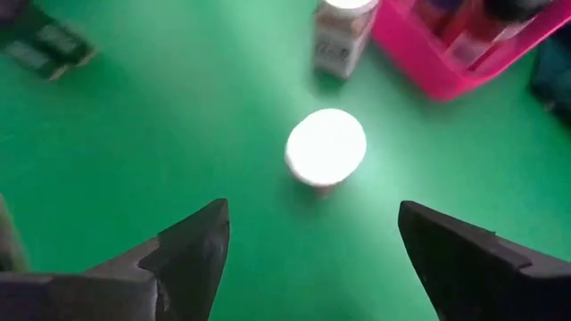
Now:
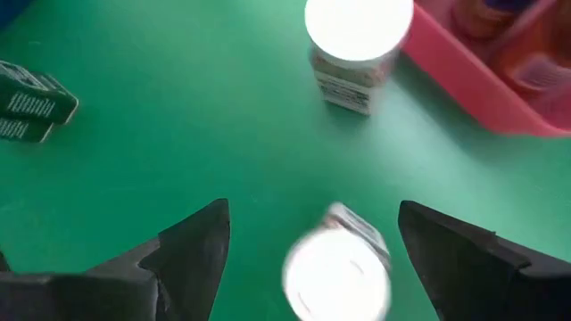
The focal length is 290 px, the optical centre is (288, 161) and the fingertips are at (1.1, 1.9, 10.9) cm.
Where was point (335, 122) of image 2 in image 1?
[320, 86]
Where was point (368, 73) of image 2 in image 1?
[353, 23]
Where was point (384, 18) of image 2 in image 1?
out of view
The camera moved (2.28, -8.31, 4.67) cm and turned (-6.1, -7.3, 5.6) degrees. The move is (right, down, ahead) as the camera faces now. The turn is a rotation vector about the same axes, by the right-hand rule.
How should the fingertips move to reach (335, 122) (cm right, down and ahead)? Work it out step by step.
Match in image 1: (320, 86)
Lens distortion: small
With the camera's turn undone = (320, 86) rotated by (6.1, 7.3, -5.6) degrees = (350, 45)
Parallax in y = 45 - 122 = -77 px
Pixels from centre = 45 - 161 = -116 px
Depth = (focal length × move down - pixels from centre × move ahead) / parallax = (290 × (-8.31) - (-116) × 4.67) / (-77) = (-2409.9 - (-541.72)) / (-77) = -1868.18 / (-77) = 24.3 cm
Right of the camera = (x - centre x) × depth / focal length = (335 - 288) × 24.3 / 290 = 3.9 cm
Down from the camera = (y - centre y) × depth / focal length = (122 - 161) × 24.3 / 290 = -3.3 cm
From the fingertips = (right, down, depth) - fingertips = (3.9, -3.3, 24.3) - (1.1, 1.9, 10.9) = (2.8, -5.2, 13.4) cm
Between the fingers? no
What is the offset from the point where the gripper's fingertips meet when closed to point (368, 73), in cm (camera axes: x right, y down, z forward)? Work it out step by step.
Match in image 1: (353, 23)
Lens distortion: small
With the camera's turn undone = (353, 23) rotated by (6.1, 7.3, -5.6) degrees = (382, -31)
Parallax in y = -31 - 73 = -104 px
Pixels from centre = -31 - 161 = -192 px
Depth = (focal length × move down - pixels from centre × move ahead) / parallax = (290 × (-8.31) - (-192) × 4.67) / (-104) = (-2409.9 - (-896.64)) / (-104) = -1513.26 / (-104) = 14.6 cm
Right of the camera = (x - centre x) × depth / focal length = (368 - 288) × 14.6 / 290 = 4.0 cm
Down from the camera = (y - centre y) × depth / focal length = (73 - 161) × 14.6 / 290 = -4.4 cm
From the fingertips = (right, down, depth) - fingertips = (4.0, -4.4, 14.6) - (1.1, 1.9, 10.9) = (2.9, -6.3, 3.7) cm
Between the fingers? no
